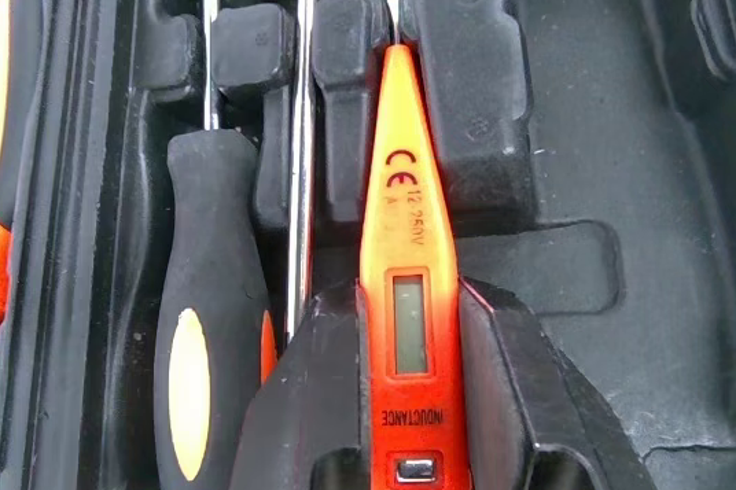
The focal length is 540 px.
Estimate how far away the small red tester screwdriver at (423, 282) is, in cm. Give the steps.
Physical span: about 1.7 cm
Edges: (360, 284), (457, 281)
Apparent span = sqrt((457 - 360)^2 + (284 - 281)^2) = 97 px
Distance from the camera = focal length * physical span / apparent span = 540 * 1.7 / 97 = 9.5 cm
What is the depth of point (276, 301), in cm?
11.5
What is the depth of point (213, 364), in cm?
10.1
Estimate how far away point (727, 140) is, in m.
0.099
